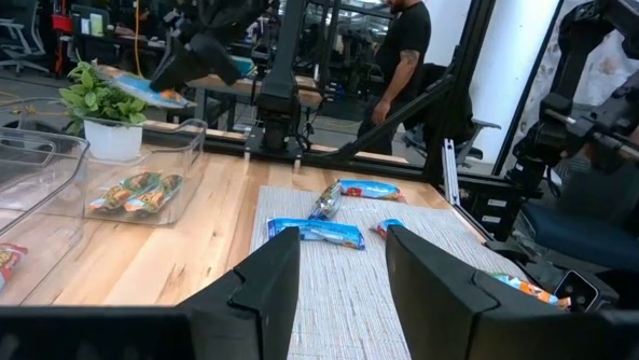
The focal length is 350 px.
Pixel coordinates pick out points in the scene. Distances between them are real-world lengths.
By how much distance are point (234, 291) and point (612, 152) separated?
0.856 m

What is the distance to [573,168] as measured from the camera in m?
2.063

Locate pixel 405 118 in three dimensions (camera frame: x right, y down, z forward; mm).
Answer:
(184, -132, 750)

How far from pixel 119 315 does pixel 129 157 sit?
660 mm

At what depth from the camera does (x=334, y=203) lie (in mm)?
568

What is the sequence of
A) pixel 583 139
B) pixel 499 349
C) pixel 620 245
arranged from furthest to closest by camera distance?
pixel 620 245 → pixel 583 139 → pixel 499 349

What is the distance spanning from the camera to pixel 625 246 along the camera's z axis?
1697 millimetres

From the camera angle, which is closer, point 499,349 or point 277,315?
point 499,349

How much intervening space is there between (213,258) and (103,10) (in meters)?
5.245

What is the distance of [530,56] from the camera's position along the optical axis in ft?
9.921

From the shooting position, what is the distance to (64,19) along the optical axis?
4388 mm

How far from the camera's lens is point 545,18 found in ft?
9.526

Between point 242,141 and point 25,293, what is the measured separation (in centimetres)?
54.3

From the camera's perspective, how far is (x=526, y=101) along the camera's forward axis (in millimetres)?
3063

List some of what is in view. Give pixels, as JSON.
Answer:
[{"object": "person", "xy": [403, 50]}]

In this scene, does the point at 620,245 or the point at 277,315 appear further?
the point at 620,245

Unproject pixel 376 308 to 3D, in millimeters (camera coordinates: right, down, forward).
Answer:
(60, 136, 369)

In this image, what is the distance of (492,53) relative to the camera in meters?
3.362
